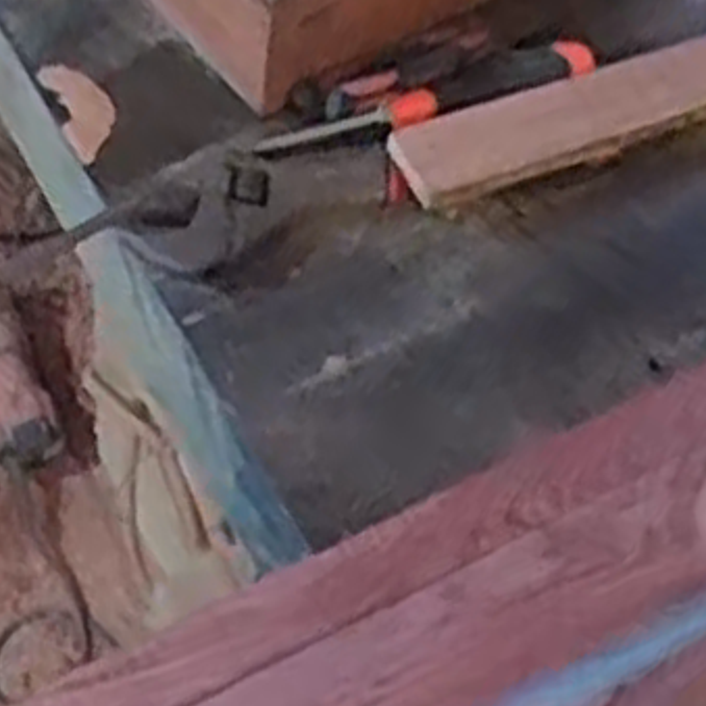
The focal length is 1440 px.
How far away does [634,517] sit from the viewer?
55.3 centimetres

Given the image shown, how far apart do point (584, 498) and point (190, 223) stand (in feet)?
0.82

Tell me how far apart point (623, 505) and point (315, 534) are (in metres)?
0.15

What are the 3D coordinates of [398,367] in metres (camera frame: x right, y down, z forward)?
(0.021, 0.007, 0.687)

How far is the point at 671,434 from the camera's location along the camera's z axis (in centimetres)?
57.6

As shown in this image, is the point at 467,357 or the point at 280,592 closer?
the point at 280,592

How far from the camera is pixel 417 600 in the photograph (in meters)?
0.52

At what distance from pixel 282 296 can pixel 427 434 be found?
9.7 centimetres

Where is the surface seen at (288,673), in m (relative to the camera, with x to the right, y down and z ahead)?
(-0.023, 0.112, 0.501)

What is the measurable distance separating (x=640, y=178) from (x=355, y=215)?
15.6cm

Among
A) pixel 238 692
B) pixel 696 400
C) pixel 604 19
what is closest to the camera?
pixel 238 692

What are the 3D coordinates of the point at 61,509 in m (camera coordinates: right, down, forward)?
(-0.294, 0.158, 1.430)

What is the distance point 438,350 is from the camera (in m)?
0.69

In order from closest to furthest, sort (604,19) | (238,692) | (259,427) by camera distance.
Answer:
(238,692)
(259,427)
(604,19)

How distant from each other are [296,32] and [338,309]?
140 millimetres

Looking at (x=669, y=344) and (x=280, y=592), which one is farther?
(x=669, y=344)

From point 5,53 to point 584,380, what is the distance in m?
0.35

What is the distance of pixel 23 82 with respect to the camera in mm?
749

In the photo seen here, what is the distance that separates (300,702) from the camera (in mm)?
499

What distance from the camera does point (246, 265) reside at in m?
0.70

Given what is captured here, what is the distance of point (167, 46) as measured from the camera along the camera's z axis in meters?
0.76

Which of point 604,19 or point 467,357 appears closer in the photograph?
point 467,357

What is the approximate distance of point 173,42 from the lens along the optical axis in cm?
76.2
